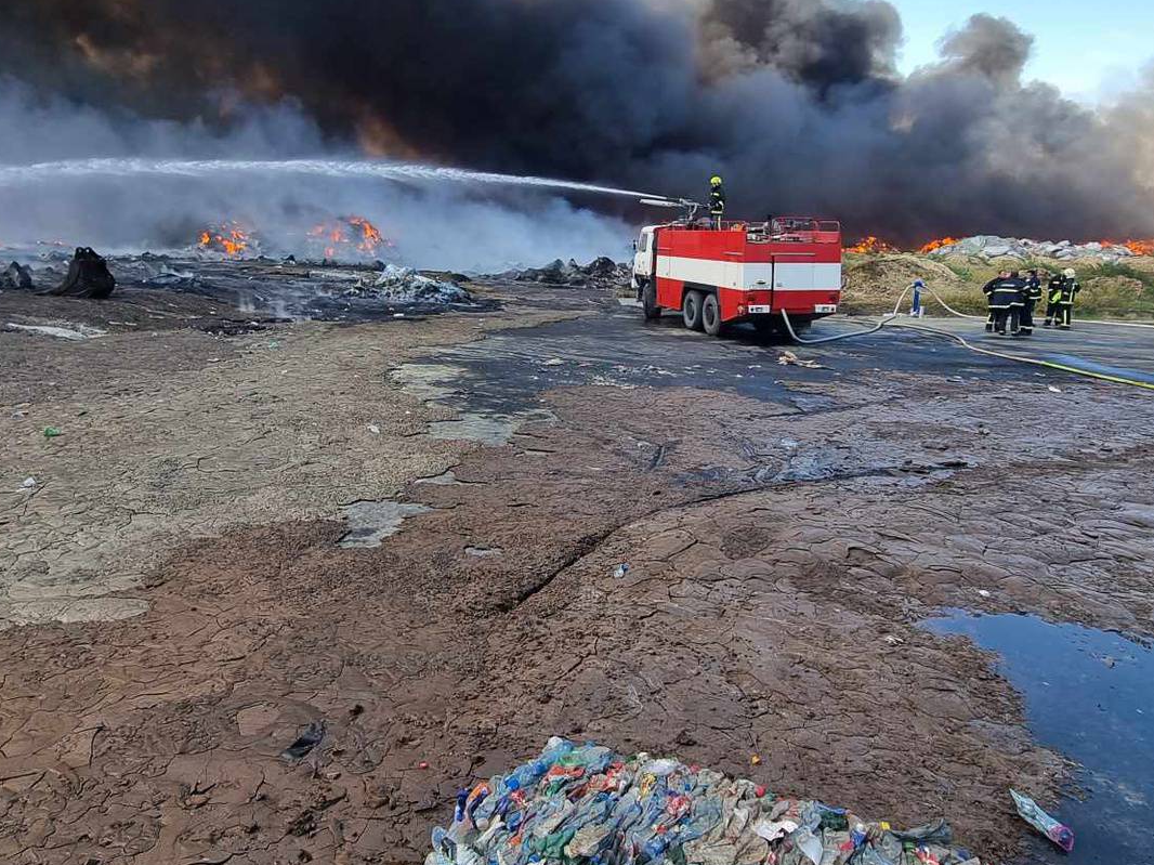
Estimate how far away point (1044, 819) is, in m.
2.984
